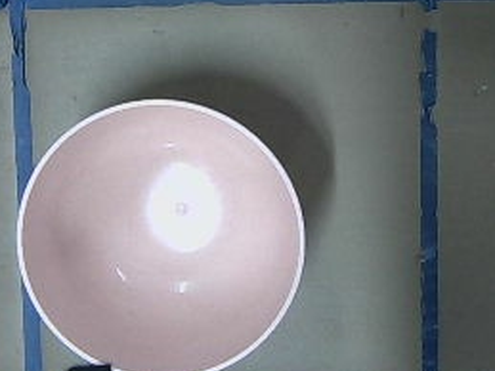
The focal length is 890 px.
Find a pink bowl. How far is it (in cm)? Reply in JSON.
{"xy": [159, 226], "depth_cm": 52.3}
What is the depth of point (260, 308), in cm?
48.3
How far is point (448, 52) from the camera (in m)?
0.519
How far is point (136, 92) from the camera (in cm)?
52.2
